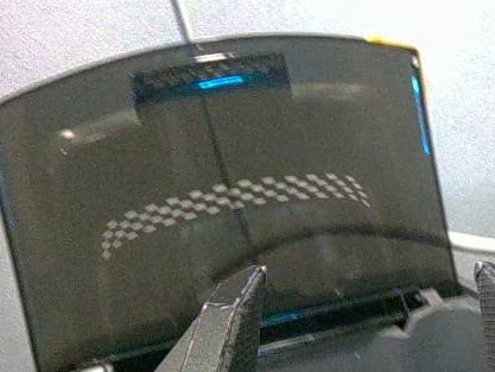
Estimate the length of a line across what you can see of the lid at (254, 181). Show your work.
True span ≈ 42.8 cm
Edges: (9, 241), (428, 140)
Span in pixels = √((428 − 9)² + (241 − 140)²) = 431 px
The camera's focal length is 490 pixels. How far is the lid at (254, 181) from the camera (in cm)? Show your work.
Depth = focal length × true span / span in pixels = 490 × 42.8 / 431 = 48.7 cm
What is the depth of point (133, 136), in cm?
46.9
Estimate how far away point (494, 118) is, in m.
0.692
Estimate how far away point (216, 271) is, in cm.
50.1
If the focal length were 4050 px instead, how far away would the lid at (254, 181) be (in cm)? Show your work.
Depth = focal length × true span / span in pixels = 4050 × 42.8 / 431 = 402.2 cm
